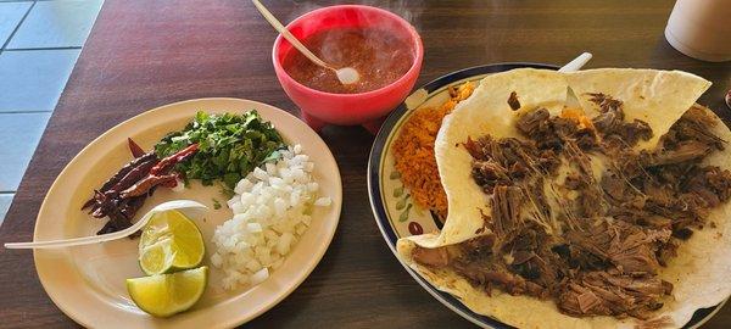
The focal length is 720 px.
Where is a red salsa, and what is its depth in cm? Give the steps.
Location: (355, 54)
Opposite edges: (283, 65), (412, 54)
Size in the image = sqrt((412 - 283)**2 + (65 - 54)**2) = 129 px
Actual size ~ 10.9 cm
Depth = focal length * actual size / size in the image = 720 * 10.9 / 129 = 60.8 cm
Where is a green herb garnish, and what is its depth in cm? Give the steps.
Location: (223, 146)
Opposite edges: (157, 154), (282, 140)
Size in the image = sqrt((282 - 157)**2 + (154 - 140)**2) = 126 px
Actual size ~ 10.1 cm
Depth = focal length * actual size / size in the image = 720 * 10.1 / 126 = 57.7 cm
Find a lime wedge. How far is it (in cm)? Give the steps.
Location: (168, 291)
Opposite edges: (132, 299), (206, 283)
Size in the image = sqrt((206 - 132)**2 + (299 - 283)**2) = 76 px
Actual size ~ 5.2 cm
Depth = focal length * actual size / size in the image = 720 * 5.2 / 76 = 49.3 cm
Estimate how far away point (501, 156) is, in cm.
53.7
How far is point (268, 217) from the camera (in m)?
0.530
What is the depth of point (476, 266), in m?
0.497
